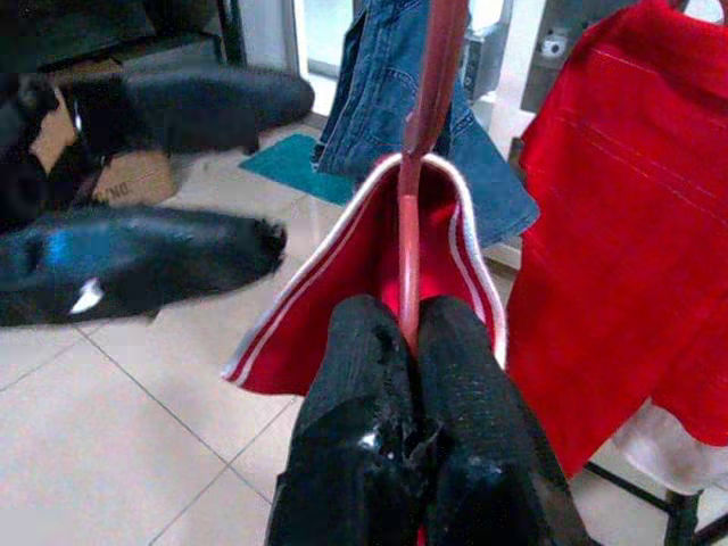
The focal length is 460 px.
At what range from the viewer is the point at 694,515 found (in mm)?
877

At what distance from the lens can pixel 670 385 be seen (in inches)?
18.70

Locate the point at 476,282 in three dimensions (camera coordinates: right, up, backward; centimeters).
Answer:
(2.9, -0.3, -11.2)

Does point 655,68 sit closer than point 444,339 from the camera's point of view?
No

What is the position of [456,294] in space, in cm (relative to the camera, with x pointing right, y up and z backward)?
(2.5, -0.6, -11.9)

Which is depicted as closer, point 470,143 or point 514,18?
point 470,143

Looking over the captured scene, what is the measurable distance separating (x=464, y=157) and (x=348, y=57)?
22.7 centimetres

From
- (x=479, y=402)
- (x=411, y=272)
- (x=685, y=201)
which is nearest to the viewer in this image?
(x=479, y=402)

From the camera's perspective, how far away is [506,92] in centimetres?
104.4

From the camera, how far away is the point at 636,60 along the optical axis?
1.516 feet

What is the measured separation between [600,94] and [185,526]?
96.1 centimetres

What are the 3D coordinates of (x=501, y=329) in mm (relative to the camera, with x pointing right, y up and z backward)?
(36, -15, -114)

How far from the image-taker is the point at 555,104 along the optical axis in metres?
0.61

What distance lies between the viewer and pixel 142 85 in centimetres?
13.4

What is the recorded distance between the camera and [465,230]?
109 millimetres

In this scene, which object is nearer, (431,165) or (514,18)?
(431,165)

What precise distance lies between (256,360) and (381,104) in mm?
491

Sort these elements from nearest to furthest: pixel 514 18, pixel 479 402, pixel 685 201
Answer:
pixel 479 402
pixel 685 201
pixel 514 18

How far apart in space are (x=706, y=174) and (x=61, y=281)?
19.25 inches

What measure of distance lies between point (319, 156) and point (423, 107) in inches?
24.01

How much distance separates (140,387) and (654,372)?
1.03 m

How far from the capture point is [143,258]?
0.310 feet

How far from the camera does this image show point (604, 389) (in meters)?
0.56
